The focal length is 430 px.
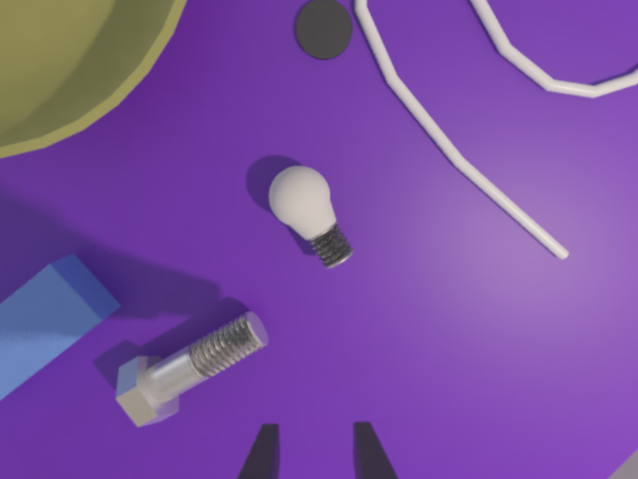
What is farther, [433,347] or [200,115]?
[433,347]

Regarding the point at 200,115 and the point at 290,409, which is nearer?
the point at 200,115

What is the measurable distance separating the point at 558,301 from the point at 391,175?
91mm

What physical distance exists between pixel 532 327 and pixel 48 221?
207 mm

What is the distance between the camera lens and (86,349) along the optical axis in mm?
188

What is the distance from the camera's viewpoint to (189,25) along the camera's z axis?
162 millimetres

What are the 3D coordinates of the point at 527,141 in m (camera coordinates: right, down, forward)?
(0.083, -0.039, 0.171)

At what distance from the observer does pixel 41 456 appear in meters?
0.20

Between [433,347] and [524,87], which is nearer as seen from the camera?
[524,87]

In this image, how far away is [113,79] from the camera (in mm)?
144

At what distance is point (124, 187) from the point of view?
17.4cm

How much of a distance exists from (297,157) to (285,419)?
11.6 centimetres

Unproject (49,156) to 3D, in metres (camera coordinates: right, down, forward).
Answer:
(-0.106, -0.032, 0.171)

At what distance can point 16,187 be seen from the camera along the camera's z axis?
17.4cm

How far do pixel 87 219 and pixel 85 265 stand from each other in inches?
0.76

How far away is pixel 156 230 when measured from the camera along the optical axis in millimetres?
177

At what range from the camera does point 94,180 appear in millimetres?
173
